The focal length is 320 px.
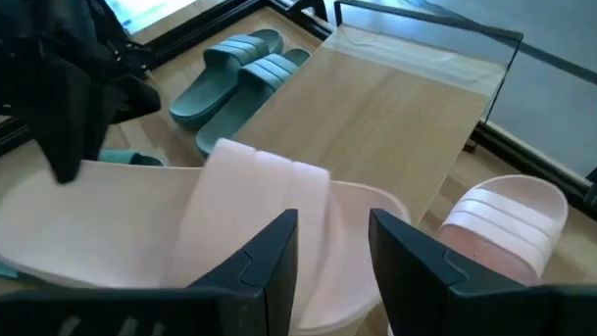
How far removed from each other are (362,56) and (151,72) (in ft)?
1.69

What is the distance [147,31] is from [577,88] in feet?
6.30

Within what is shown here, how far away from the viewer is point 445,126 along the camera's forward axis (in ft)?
0.92

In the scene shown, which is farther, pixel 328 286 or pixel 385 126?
pixel 385 126

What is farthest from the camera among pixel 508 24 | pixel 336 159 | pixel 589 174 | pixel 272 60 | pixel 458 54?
pixel 508 24

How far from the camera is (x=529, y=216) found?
318 millimetres

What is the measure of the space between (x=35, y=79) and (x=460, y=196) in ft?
1.40

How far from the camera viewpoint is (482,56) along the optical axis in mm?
316

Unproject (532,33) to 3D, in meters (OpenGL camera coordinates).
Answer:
(1.377, 0.790, -1.814)

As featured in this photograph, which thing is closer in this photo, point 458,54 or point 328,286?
point 328,286

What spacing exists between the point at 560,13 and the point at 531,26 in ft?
0.68

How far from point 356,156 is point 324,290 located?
0.12m

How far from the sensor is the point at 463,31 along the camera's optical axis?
0.33 meters

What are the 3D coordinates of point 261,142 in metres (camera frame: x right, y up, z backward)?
(-0.036, 0.024, -0.308)

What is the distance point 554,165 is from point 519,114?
1405mm

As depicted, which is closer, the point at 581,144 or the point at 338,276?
the point at 338,276

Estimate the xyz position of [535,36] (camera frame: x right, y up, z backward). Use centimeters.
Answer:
(137.9, 76.4, -179.3)

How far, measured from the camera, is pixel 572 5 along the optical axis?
1.88 m

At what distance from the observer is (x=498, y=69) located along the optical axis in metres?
0.30

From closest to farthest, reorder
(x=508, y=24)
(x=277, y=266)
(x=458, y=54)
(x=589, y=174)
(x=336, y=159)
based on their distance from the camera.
1. (x=277, y=266)
2. (x=336, y=159)
3. (x=458, y=54)
4. (x=589, y=174)
5. (x=508, y=24)

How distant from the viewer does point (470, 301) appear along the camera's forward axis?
0.05 m

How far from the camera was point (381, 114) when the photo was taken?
29.9cm

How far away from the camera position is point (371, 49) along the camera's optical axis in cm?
35.4
